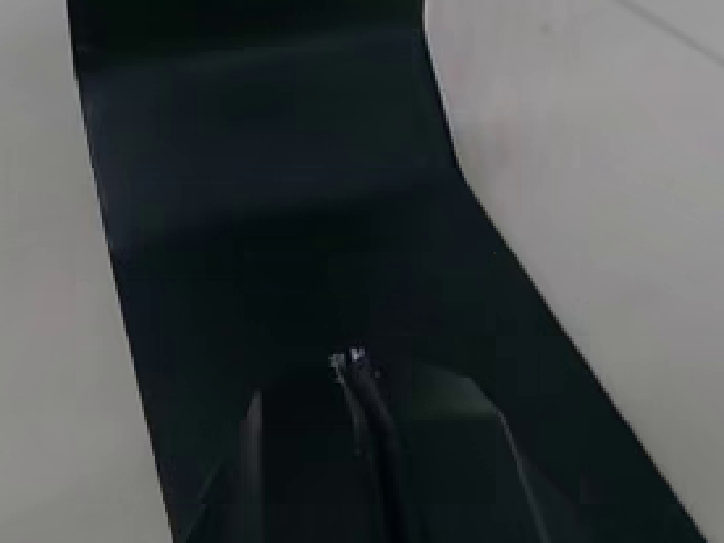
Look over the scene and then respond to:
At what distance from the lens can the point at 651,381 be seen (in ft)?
0.452

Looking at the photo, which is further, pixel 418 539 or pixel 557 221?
pixel 557 221

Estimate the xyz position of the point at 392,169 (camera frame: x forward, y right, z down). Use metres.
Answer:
(0.150, 0.004, -0.015)

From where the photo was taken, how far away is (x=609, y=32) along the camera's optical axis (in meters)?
0.201

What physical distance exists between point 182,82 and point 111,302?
0.032 meters

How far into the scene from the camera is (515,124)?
17.9 cm

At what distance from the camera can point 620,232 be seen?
0.160 m

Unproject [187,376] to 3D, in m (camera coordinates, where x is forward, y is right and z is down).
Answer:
(0.124, -0.021, 0.013)

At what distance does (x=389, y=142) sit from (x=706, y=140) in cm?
6.0

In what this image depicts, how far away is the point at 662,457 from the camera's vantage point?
12.8cm

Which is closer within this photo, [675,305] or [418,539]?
[418,539]

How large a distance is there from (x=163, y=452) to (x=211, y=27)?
5.7 centimetres

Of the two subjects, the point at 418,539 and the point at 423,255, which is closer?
the point at 418,539

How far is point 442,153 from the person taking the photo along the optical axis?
15.3 centimetres

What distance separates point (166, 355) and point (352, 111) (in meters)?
0.046

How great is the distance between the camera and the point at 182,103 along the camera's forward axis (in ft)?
0.460

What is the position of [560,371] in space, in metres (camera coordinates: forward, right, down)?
(0.132, 0.024, 0.012)

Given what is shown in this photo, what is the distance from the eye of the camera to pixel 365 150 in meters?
0.149

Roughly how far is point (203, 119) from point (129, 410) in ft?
0.136

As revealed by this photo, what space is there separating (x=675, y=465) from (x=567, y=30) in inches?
3.93

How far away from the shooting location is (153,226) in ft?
0.450
